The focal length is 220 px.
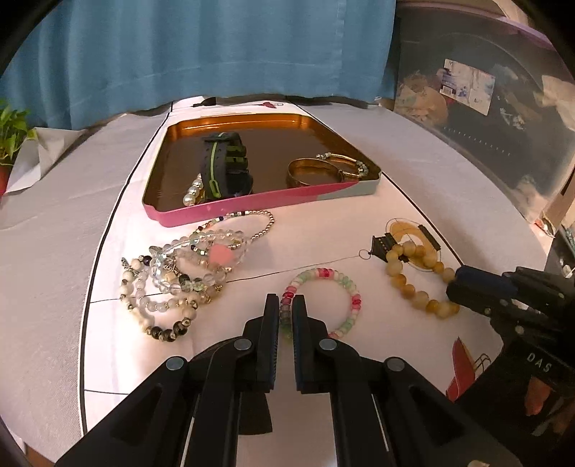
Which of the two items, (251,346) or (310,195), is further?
(310,195)

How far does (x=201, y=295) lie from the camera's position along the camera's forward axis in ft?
0.411

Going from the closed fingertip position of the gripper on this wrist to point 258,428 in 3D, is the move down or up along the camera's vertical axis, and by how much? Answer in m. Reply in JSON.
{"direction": "down", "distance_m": 0.058}

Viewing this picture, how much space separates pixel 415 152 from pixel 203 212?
38.1 centimetres

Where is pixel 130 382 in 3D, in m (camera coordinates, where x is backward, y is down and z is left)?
(-0.086, 0.080, 0.090)

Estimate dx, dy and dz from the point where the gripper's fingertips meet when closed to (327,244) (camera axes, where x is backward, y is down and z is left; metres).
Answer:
(-0.038, -0.034, -0.032)

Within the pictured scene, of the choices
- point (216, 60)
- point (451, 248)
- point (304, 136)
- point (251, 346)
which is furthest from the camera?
point (216, 60)

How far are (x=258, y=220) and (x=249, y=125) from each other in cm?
26.1

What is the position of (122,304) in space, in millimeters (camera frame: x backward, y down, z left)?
(-118, 41, 112)

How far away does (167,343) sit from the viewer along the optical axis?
0.107 metres

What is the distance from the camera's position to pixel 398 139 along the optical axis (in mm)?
376

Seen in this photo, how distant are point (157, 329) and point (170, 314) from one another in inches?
0.56

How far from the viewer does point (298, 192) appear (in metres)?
0.189

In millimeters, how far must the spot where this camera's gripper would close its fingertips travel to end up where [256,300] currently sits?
18

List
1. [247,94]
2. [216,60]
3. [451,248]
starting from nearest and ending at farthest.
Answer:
[451,248]
[216,60]
[247,94]

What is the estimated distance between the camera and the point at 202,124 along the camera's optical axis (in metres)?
0.328

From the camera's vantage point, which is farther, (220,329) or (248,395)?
(220,329)

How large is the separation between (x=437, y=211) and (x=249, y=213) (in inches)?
8.52

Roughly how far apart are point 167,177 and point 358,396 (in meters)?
0.265

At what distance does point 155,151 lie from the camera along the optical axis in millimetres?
274

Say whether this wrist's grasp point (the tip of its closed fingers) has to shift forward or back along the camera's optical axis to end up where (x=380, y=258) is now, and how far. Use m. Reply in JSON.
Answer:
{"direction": "forward", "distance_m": 0.033}

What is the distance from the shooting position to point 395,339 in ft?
0.390

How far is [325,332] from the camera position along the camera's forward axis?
8.9 cm

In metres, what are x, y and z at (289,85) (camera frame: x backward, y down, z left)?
(-0.444, -0.390, -0.008)

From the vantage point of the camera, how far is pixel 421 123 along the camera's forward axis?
498 millimetres

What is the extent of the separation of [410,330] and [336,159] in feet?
0.734
